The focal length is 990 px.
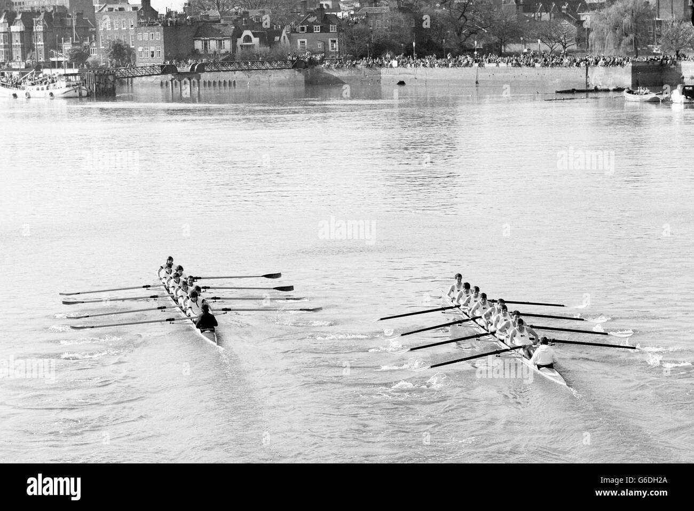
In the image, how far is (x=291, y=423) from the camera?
17.0 metres

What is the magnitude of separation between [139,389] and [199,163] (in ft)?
110

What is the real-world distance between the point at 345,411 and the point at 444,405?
1.75 meters

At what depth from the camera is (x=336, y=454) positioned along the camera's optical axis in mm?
15930

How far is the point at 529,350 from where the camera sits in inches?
744

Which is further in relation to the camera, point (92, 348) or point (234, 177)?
point (234, 177)

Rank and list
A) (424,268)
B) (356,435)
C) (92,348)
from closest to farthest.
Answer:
(356,435)
(92,348)
(424,268)

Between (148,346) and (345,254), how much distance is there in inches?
370

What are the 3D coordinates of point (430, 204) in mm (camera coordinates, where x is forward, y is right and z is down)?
(36438, 3041, -1848)

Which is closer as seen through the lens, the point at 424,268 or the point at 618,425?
the point at 618,425

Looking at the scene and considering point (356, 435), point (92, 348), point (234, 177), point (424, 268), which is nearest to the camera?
point (356, 435)

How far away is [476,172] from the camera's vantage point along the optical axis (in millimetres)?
44969

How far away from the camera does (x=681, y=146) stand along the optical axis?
51.6m

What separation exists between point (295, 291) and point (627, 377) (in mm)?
9208

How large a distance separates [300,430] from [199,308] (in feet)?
20.9

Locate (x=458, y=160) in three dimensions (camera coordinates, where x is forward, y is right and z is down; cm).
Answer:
(4962, 558, -475)

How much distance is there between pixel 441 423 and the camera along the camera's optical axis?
55.1 ft

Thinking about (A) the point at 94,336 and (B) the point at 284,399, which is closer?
(B) the point at 284,399

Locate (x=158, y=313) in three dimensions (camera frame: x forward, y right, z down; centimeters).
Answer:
(2333, -441, 136)

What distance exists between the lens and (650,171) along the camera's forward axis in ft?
143

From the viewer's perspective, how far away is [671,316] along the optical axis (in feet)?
72.4

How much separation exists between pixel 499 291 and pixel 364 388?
7.27 meters

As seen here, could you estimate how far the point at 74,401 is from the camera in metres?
18.0
